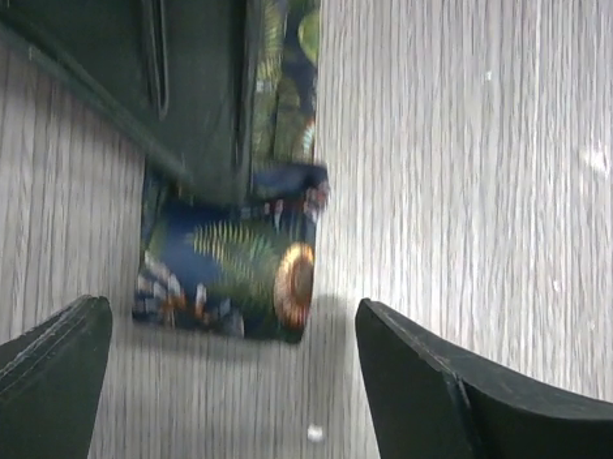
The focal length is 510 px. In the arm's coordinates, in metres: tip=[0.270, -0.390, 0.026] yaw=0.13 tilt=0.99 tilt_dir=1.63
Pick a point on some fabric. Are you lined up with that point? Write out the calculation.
Fabric: pixel (227, 271)
Going straight down, the gripper lands at: (233, 311)
Offset right in the image ≈ -0.003 m
Offset up in the image ≈ 0.011 m
Image right, in the arm's axes = (cos(yaw), sin(yaw)) = (cos(0.13), sin(0.13)) = (0.992, 0.130)
Image up, in the arm's axes = (-sin(yaw), cos(yaw)) = (-0.130, 0.992)
Move = offset right × image right + offset up × image up = -0.003 × (0.992, 0.130) + 0.011 × (-0.130, 0.992) = (-0.004, 0.011) m
Target = tip + move = (0.270, -0.390) + (-0.004, 0.011) = (0.266, -0.379) m
Length of the move = √((-0.004)² + 0.011²) = 0.012 m
Lined up (within 0.02 m)? 0.012 < 0.02, so yes
